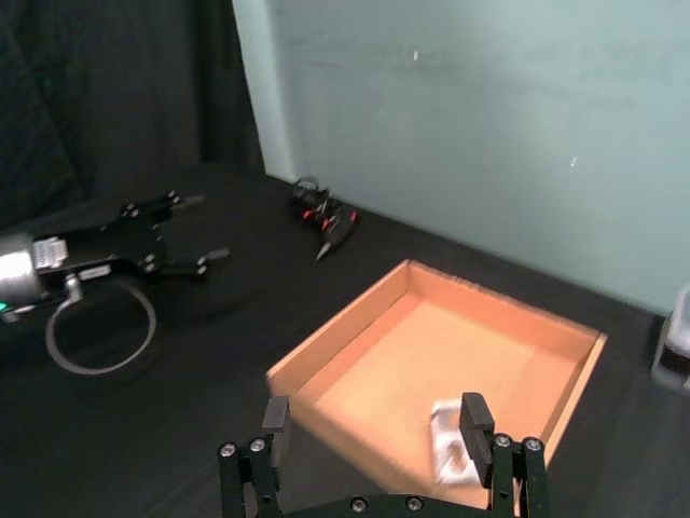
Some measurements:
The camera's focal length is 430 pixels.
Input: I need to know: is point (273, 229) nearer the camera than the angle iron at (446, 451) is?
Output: no
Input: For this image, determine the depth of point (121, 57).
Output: Its depth is about 76.4 cm.
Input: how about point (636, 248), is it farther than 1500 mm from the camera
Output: no
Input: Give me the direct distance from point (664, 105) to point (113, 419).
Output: I'd say 75.1 cm.
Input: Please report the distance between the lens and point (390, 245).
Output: Around 56.7 cm.
